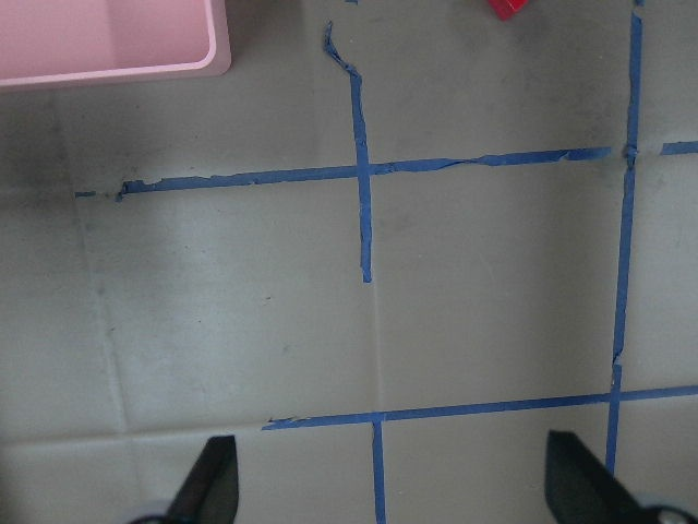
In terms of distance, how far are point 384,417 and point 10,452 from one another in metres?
0.371

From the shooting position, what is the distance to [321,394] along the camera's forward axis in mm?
495

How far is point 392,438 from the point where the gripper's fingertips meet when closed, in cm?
37.0

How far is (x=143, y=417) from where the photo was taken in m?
0.493

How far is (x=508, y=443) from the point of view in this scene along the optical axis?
516 millimetres

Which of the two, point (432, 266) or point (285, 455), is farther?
point (285, 455)

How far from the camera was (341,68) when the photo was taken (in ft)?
1.393

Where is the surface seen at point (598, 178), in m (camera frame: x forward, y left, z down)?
(0.455, -0.221, -0.075)

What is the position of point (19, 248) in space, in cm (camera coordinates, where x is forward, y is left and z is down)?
(45.0, 29.6, -1.2)

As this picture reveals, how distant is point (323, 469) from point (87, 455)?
234 mm

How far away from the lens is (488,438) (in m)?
0.513

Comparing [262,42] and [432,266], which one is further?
[432,266]

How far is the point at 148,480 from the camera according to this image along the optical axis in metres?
0.510

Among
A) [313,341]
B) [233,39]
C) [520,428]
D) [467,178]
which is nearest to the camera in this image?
[233,39]

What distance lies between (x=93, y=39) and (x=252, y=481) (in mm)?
430

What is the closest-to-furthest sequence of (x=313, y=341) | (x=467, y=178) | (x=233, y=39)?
(x=233, y=39)
(x=467, y=178)
(x=313, y=341)

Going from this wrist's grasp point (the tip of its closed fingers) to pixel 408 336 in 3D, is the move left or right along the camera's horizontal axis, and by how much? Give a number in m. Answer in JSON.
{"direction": "right", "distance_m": 0.043}

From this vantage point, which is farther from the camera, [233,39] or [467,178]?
[467,178]

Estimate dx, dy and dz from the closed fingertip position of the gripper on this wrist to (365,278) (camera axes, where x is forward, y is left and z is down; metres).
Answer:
(0.308, -0.002, -0.042)

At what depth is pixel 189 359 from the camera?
481 millimetres

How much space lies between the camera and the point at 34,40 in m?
0.407

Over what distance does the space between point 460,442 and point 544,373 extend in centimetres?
10.9

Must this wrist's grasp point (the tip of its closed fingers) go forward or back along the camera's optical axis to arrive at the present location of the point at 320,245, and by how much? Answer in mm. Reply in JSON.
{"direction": "forward", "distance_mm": 299}

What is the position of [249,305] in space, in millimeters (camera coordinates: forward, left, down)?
(470, 95, 40)

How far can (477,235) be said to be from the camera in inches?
18.22

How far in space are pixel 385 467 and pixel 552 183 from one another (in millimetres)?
321

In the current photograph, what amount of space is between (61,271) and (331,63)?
0.988 ft
